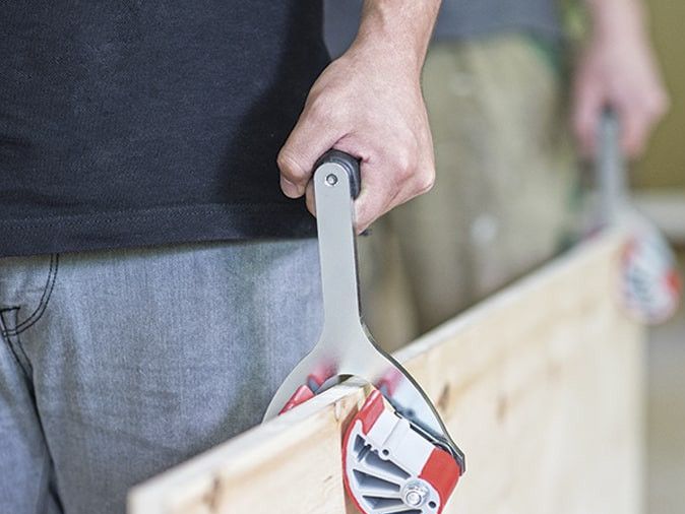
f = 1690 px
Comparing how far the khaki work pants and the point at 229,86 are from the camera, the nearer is the point at 229,86.
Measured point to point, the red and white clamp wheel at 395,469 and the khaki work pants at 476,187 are 92cm apart.
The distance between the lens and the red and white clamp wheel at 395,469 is 126cm.
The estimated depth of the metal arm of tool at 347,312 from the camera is 127cm.
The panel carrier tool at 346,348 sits 128cm from the camera.
